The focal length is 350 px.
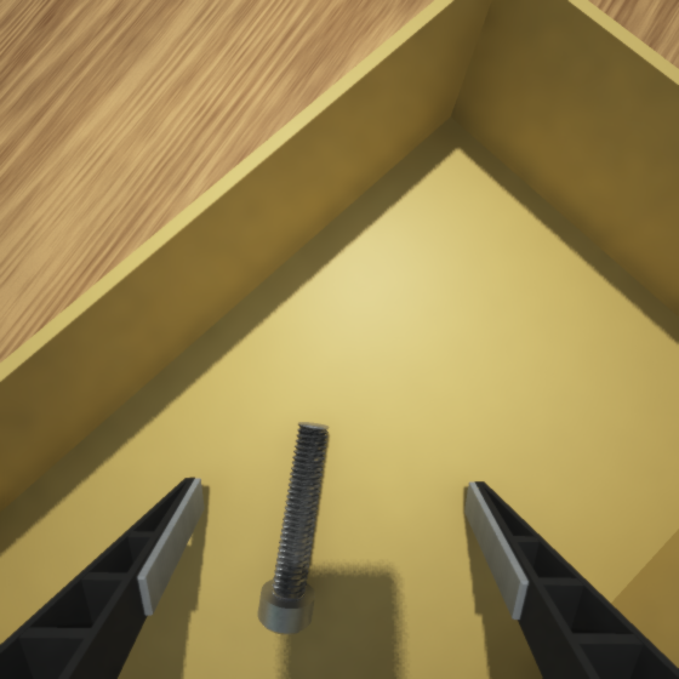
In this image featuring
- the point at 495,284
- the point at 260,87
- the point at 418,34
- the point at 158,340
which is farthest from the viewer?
the point at 260,87

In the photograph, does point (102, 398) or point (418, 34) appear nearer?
point (418, 34)

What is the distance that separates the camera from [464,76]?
13.7cm

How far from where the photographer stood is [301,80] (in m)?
0.166

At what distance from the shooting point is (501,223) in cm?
14.9

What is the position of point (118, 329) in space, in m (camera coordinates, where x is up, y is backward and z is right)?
(0.003, -0.102, -0.065)

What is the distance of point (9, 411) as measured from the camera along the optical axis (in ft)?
0.313

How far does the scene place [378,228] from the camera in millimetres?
150

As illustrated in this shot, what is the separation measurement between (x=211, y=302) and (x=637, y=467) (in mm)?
171

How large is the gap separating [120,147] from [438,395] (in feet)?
0.600

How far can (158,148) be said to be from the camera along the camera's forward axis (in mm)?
163

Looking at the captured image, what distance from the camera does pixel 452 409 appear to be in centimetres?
13.7

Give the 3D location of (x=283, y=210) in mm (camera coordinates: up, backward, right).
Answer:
(43, -117, -19)

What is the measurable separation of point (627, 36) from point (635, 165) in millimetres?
36

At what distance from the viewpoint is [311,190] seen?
120 millimetres

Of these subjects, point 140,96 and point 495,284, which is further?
point 140,96

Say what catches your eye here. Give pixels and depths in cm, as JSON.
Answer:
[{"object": "bolt", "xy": [289, 585], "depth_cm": 11.6}, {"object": "bin", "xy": [400, 324], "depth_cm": 14.3}]

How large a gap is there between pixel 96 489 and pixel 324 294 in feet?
0.389
